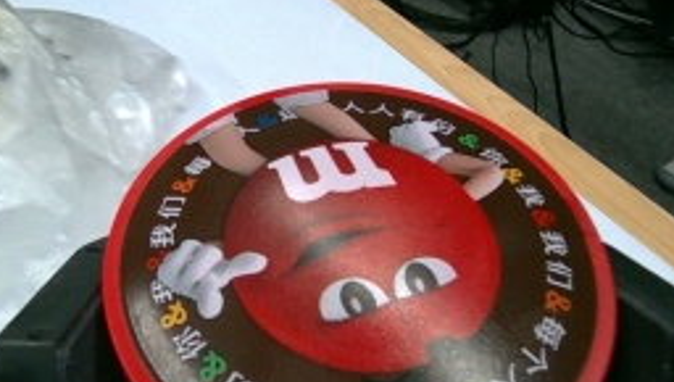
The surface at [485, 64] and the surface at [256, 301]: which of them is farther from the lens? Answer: surface at [485, 64]
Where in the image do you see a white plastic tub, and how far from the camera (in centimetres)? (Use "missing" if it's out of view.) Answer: missing
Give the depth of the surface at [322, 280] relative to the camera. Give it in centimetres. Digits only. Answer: 6.8
